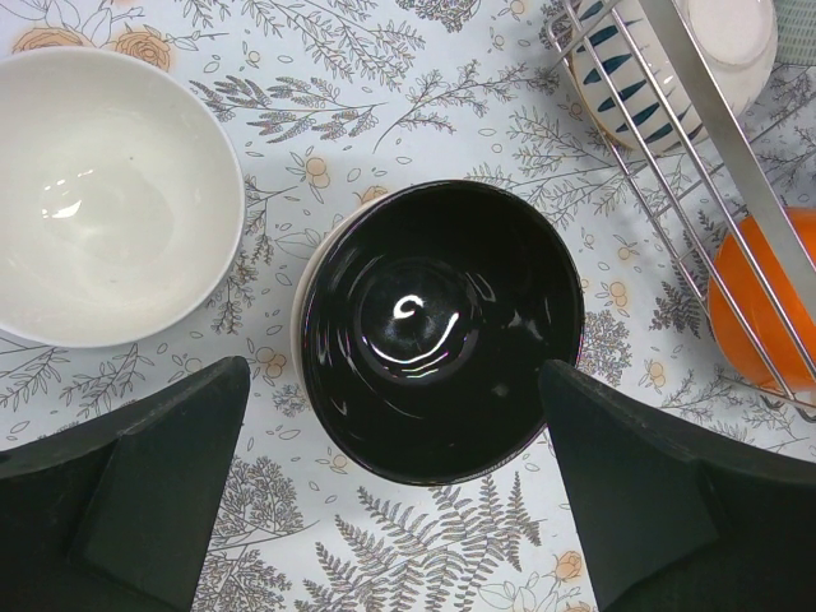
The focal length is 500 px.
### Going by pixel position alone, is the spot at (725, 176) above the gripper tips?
Yes

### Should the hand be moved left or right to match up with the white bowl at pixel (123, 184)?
Left

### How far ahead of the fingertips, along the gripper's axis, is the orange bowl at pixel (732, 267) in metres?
0.130 m

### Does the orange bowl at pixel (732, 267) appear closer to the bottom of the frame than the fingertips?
No

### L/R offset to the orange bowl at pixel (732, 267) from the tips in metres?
Right: 0.202 m

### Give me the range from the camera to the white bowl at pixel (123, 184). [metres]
0.239 m

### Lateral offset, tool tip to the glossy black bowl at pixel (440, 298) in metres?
Right: 0.020 m

